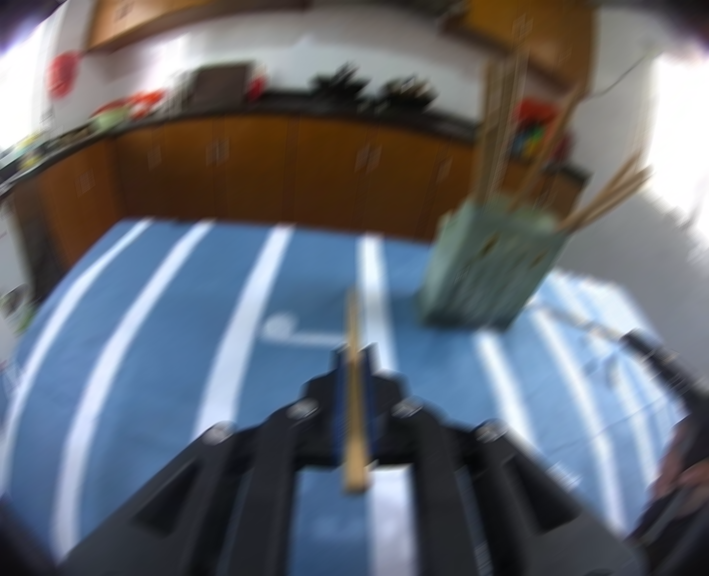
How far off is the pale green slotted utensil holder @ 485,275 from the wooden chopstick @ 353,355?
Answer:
It's about 18.1 cm.
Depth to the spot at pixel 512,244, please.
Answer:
Somewhere near 21.8 cm.
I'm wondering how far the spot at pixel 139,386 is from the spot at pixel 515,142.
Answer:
Approximately 223.9 cm.
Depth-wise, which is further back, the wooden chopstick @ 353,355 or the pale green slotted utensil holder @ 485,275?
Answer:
The pale green slotted utensil holder, by depth.
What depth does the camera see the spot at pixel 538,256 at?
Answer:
Approximately 22.6 cm.
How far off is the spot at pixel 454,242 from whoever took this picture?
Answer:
Estimated at 22.8 cm.
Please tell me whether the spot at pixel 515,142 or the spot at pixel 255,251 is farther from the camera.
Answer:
The spot at pixel 515,142 is further.
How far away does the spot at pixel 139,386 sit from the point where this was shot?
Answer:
17.2 cm, roughly.
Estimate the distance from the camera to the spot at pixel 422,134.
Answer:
I'd estimate 116.2 cm.
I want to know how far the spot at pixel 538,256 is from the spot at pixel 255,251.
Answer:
About 33.7 cm.
